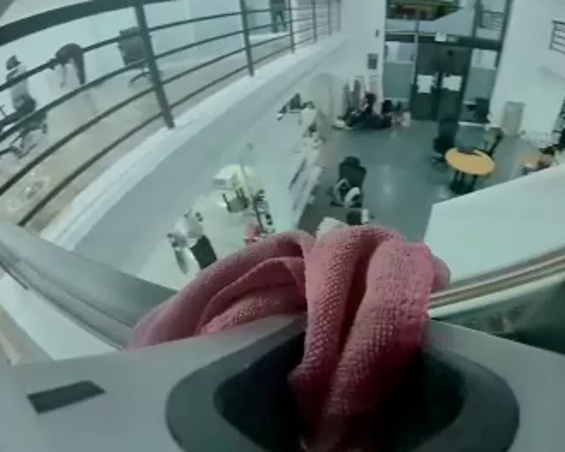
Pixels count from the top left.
(1) i need the depth for point (347, 143)
[m]
Solution: 6.70
(2) In this picture, how far from the camera is point (534, 189), in m?
Solution: 1.33
(3) What's the distance from my viewpoint to point (548, 129), in m?
Solution: 5.04
(4) What distance is point (528, 61) from the camera at, in m?
Solution: 4.22
(5) Looking at this photo, what's the depth of point (548, 42), in m?
Solution: 3.54
(6) Distance between point (548, 42) and point (534, 189) please
[m]
Solution: 7.32
(7) From the camera, how far is point (390, 66), in m?
Solution: 6.26
